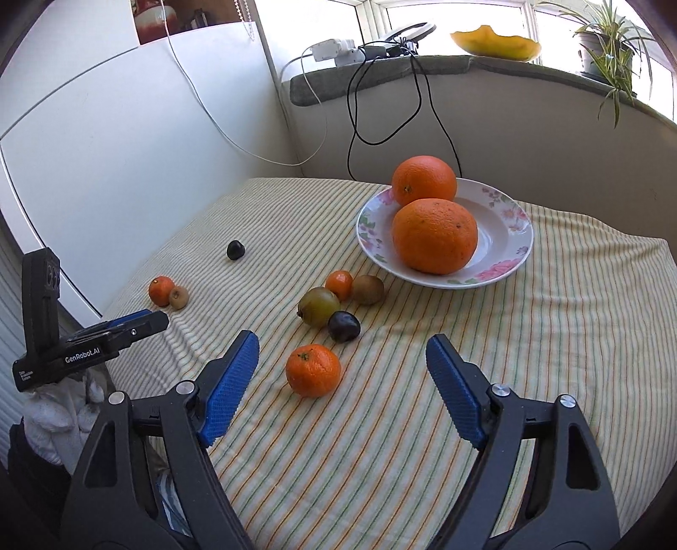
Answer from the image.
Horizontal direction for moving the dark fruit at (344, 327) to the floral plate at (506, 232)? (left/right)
Right.

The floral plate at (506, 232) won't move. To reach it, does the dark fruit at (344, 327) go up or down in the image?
Up.

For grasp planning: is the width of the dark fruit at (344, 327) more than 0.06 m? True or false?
False.

